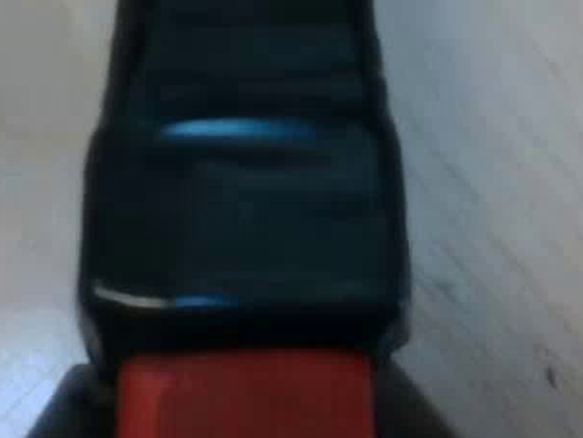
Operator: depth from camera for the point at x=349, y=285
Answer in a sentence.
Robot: The point at x=349, y=285 sits about 0.091 m away.
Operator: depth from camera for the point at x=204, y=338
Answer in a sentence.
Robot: The point at x=204, y=338 sits about 0.090 m away.
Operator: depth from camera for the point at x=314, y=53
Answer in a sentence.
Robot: The point at x=314, y=53 sits about 0.099 m away.
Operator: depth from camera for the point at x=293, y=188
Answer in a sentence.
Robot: The point at x=293, y=188 sits about 0.093 m away.
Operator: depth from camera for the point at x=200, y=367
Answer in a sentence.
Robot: The point at x=200, y=367 sits about 0.091 m away.
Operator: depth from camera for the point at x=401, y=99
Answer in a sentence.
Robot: The point at x=401, y=99 sits about 0.181 m away.
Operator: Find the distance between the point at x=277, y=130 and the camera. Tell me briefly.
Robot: Estimated at 0.095 m.
